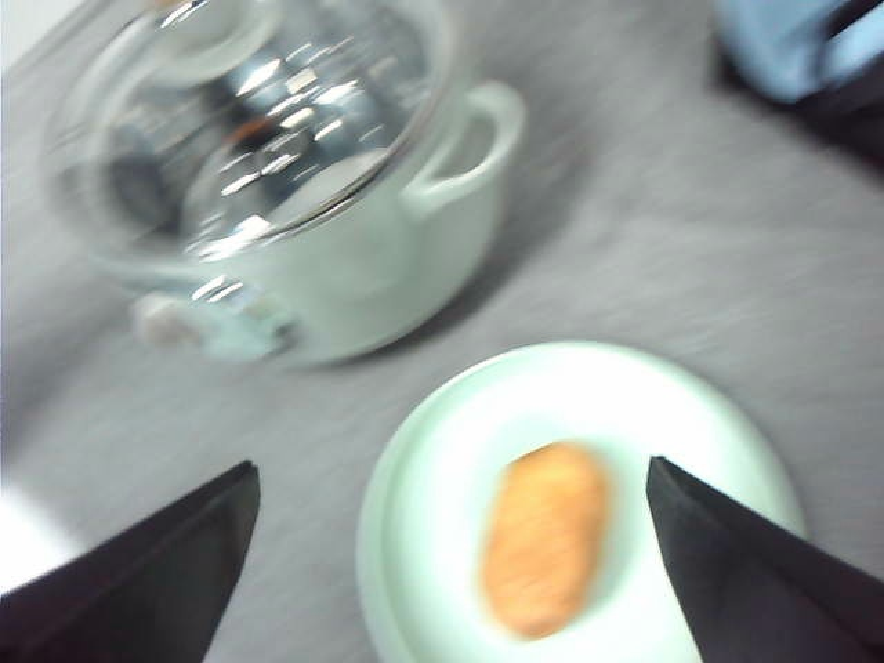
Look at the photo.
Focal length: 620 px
Query: wondering how long the potato seen at (546, 540) is
1. 0.061 m
2. 0.087 m
3. 0.043 m
Result: 2
Query: depth of the green plate seen at (456, 416)
1. 0.093 m
2. 0.690 m
3. 0.182 m
4. 0.354 m
Result: 4
Query: I'm wondering whether the potato seen at (546, 540) is less wide than 0.11 m.
1. Yes
2. No
Result: 1
Query: Range to the potato seen at (546, 540)?
1. 0.558 m
2. 0.133 m
3. 0.272 m
Result: 3
Query: What is the depth value of the steamer seen at (361, 264)?
1. 0.163 m
2. 0.084 m
3. 0.317 m
Result: 3
